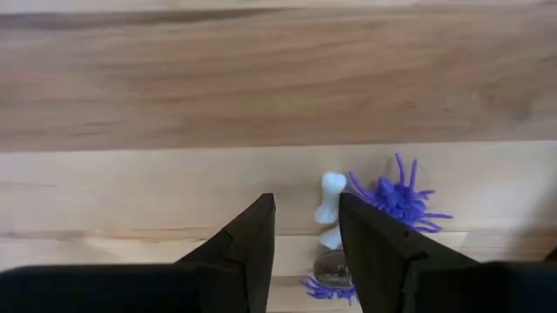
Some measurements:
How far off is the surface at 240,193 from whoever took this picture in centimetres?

11.2 cm

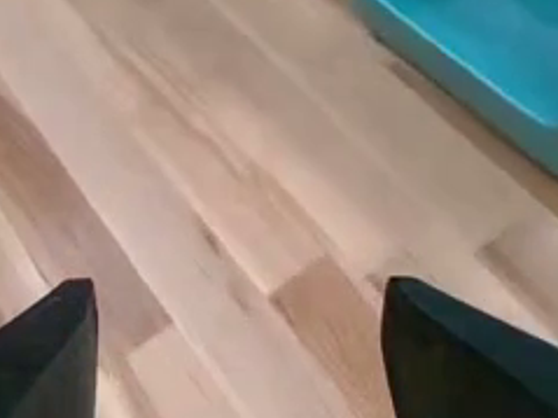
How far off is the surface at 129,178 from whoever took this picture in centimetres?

41.9 cm

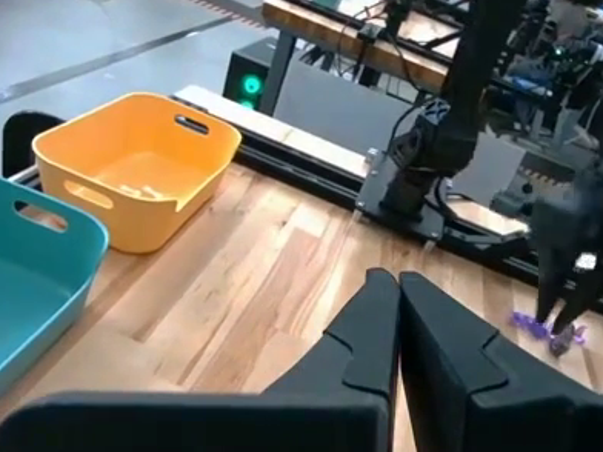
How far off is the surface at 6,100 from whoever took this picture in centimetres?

230.2 cm

